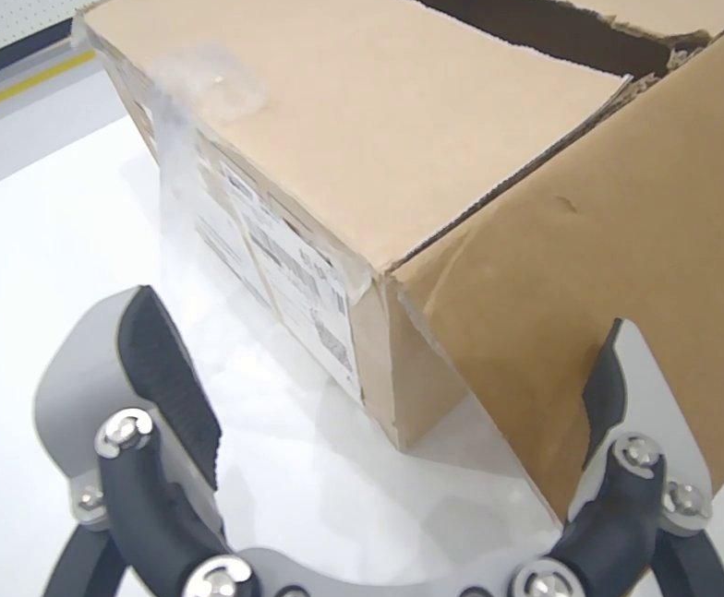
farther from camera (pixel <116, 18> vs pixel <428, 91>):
Pixel <116, 18>
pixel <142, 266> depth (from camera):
340 mm
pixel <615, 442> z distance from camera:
79 mm
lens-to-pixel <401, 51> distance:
171 mm
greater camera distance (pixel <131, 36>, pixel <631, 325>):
Pixel <131, 36>
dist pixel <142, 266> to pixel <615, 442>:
342 mm
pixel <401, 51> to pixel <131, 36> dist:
129 mm
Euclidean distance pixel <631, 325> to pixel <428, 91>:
103 mm
